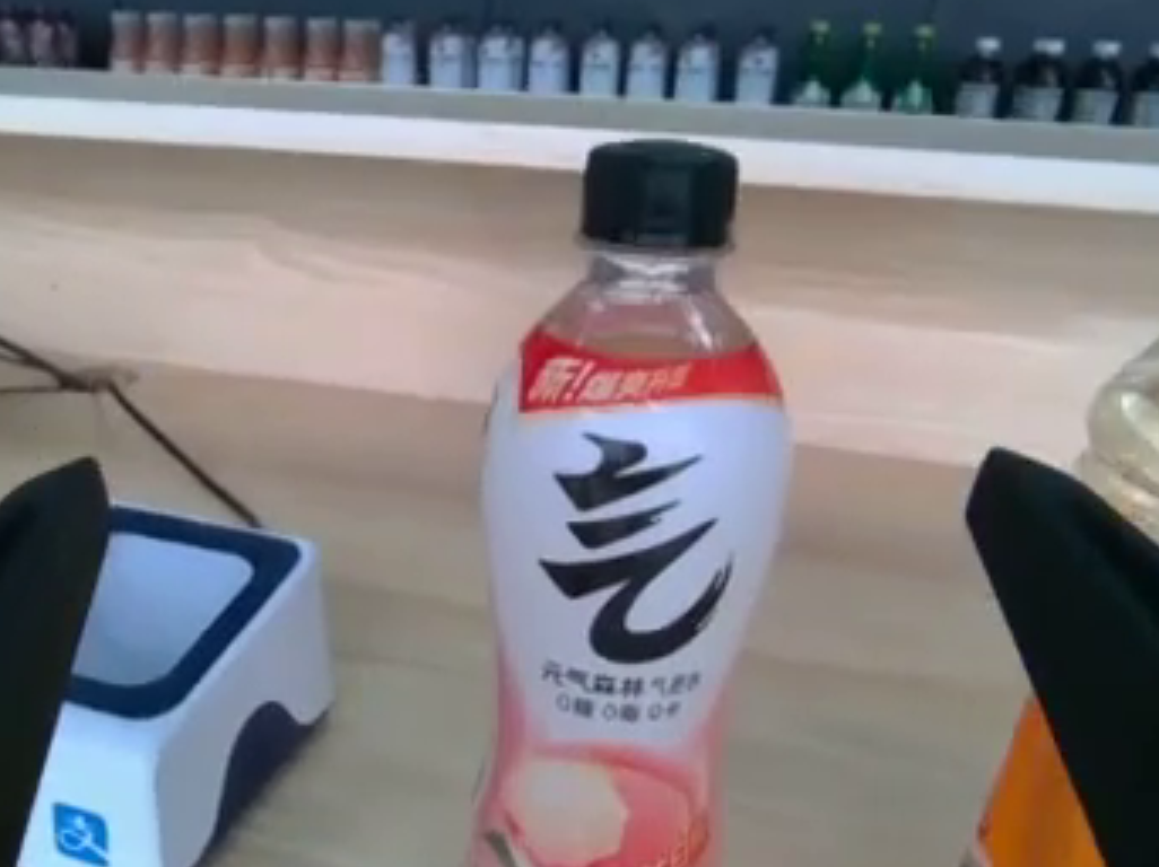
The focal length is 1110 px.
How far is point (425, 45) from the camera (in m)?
1.956
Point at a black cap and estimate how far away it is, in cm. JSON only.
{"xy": [655, 181], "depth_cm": 20.3}
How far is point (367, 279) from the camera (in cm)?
58.9
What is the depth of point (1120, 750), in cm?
9.7
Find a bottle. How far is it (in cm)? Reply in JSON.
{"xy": [632, 489], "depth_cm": 20.9}
